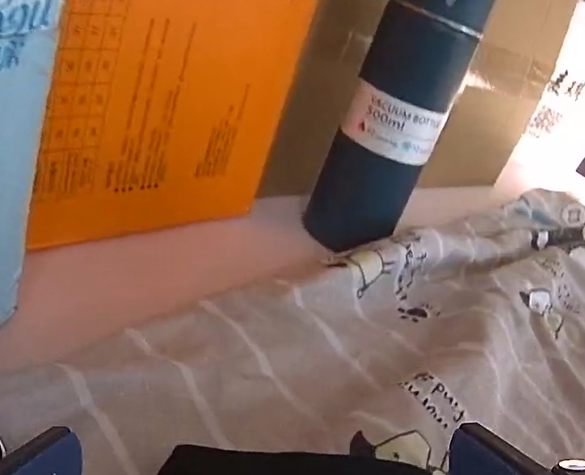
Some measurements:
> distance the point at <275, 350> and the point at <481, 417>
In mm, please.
107 mm.
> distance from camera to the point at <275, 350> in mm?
289 mm.
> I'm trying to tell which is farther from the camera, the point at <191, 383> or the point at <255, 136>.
The point at <255, 136>.
